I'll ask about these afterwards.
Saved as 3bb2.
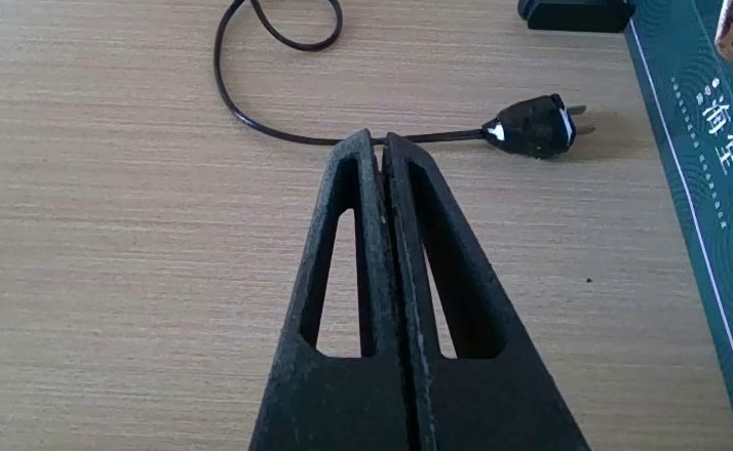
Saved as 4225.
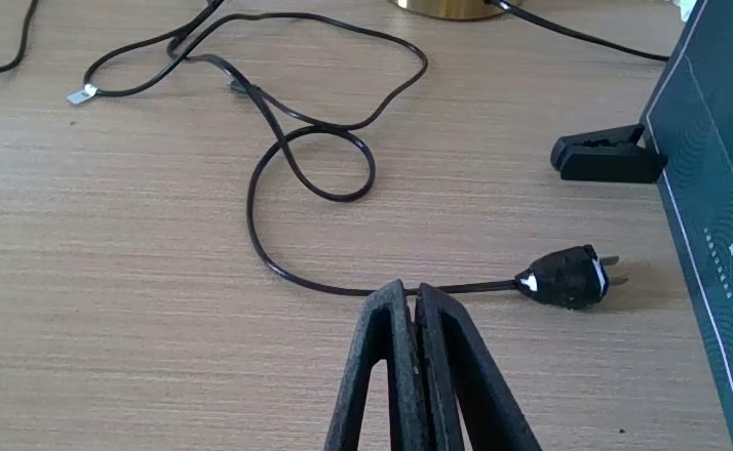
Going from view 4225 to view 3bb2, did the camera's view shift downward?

yes

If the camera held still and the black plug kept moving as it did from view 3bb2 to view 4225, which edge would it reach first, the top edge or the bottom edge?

the bottom edge

